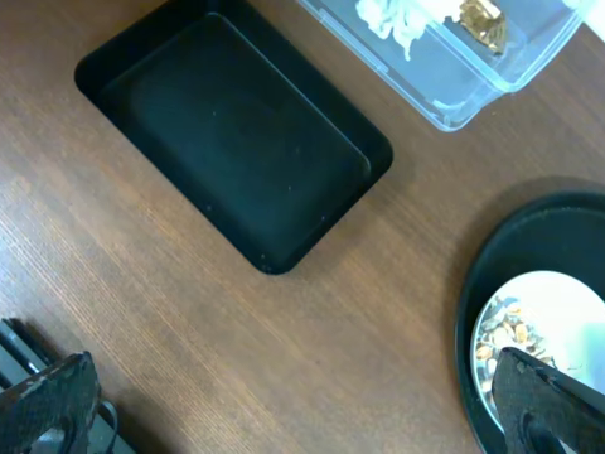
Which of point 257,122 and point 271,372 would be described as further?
point 257,122

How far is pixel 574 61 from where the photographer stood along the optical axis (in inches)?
21.10

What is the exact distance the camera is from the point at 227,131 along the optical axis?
419 millimetres

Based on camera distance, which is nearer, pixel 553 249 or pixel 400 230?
pixel 400 230

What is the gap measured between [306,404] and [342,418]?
37mm

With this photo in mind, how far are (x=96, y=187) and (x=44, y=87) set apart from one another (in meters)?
0.11

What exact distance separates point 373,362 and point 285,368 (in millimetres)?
88

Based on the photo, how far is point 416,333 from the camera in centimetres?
41.7

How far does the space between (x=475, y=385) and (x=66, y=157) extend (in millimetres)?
449

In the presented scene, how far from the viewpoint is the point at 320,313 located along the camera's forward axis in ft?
1.32

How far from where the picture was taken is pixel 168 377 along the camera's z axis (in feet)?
1.19

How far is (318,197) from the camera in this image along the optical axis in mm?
424

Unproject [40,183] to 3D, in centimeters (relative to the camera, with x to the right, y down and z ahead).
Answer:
(-24.1, -4.0, 37.3)

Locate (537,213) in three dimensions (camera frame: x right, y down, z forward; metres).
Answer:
(0.270, -0.015, 0.470)

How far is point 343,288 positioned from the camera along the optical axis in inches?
16.19

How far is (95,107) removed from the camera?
1.303 feet

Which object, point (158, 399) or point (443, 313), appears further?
point (443, 313)

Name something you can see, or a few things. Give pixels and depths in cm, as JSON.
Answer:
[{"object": "plate", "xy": [571, 320], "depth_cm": 44.4}, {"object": "black tray", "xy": [232, 150], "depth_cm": 41.7}]
